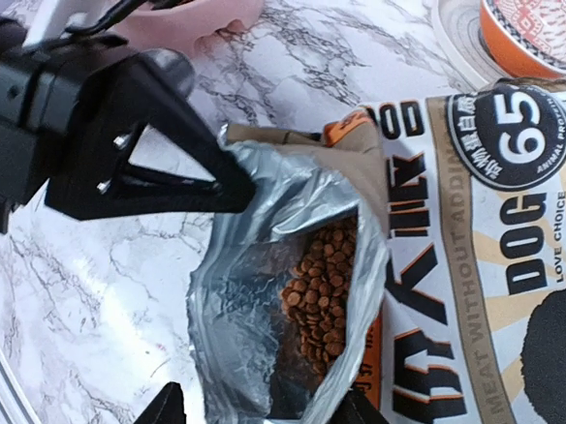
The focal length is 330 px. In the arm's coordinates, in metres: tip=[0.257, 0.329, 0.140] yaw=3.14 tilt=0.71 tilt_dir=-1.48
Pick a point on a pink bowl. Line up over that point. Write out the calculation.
Pink bowl: at (175, 28)
Going straight down, the gripper lands at: (272, 352)
Gap right in the image ≈ -0.073 m
Gap up in the image ≈ 0.261 m
Image right, in the arm's axes = (cos(yaw), sin(yaw)) = (cos(3.14), sin(3.14)) = (-1.000, 0.002)
Image up, in the arm's axes = (-sin(yaw), cos(yaw)) = (-0.002, -1.000)
Move = gap right × image right + gap up × image up = -0.073 × (-1.000, 0.002) + 0.261 × (-0.002, -1.000) = (0.072, -0.261) m
Target = tip + move = (0.257, 0.329) + (0.072, -0.261) = (0.329, 0.068) m
Length of the move = √(0.072² + (-0.261)²) = 0.271 m
Lined up already (within 0.02 m)? 0.271 ≥ 0.02, so no
